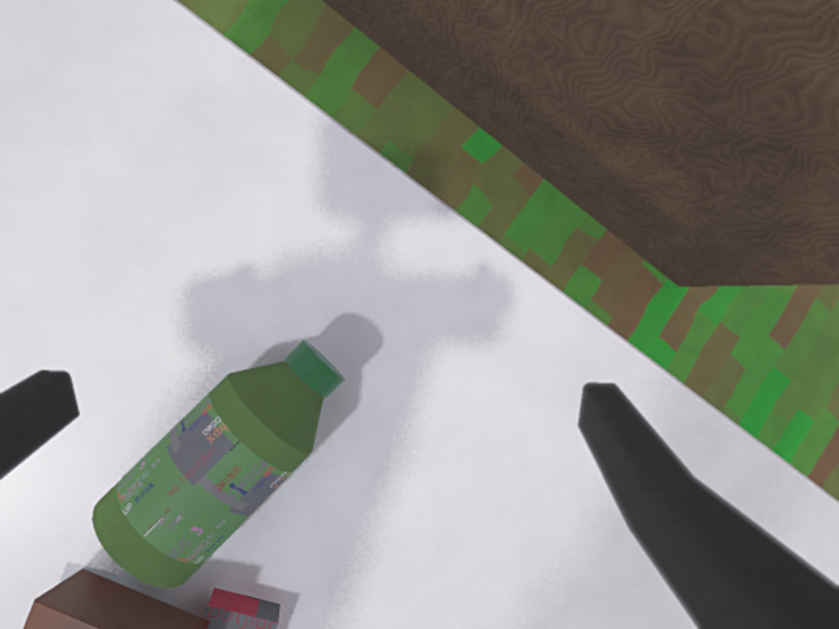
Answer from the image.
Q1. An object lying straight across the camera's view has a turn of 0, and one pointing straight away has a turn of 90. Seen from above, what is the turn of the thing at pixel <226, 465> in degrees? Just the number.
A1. 45

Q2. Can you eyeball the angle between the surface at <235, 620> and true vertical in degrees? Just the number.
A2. 89

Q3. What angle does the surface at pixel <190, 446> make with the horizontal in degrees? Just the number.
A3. 38

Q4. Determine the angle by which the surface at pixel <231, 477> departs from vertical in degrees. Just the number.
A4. 80

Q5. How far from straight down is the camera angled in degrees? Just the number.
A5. 12

